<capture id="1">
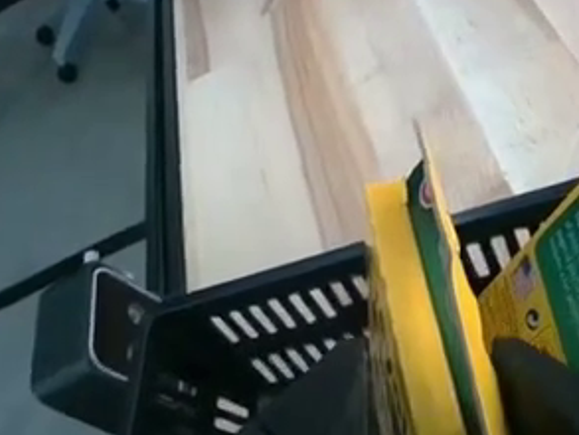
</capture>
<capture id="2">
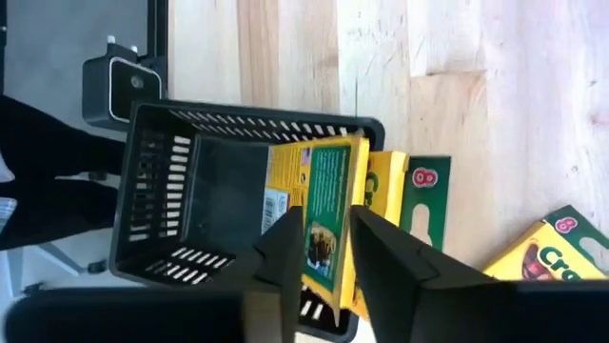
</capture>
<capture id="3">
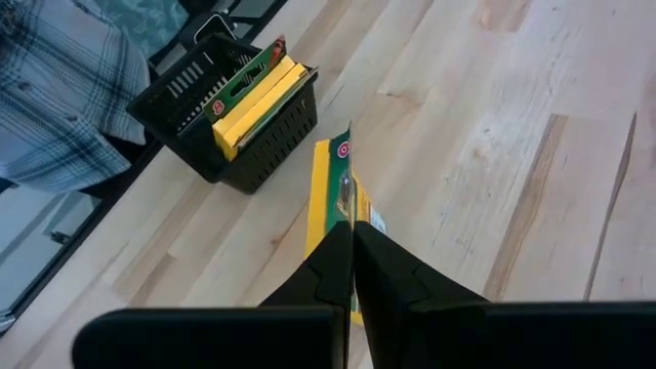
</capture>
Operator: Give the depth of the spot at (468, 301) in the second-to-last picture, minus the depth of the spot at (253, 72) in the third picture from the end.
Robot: -0.31 metres
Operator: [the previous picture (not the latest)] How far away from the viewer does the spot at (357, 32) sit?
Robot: 0.21 metres
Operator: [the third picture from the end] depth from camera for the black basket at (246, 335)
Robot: 0.21 metres
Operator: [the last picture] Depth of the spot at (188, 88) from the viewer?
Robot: 0.33 metres
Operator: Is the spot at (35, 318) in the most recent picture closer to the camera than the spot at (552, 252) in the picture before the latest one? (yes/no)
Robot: No
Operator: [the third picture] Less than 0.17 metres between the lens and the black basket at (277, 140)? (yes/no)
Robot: No
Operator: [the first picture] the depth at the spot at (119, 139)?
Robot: 2.03 metres
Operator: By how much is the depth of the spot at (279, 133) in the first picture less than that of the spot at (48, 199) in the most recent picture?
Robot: 1.45 metres
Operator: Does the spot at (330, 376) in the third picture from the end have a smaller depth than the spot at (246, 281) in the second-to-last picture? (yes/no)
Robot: No
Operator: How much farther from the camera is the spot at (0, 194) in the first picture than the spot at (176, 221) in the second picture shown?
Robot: 1.95 metres
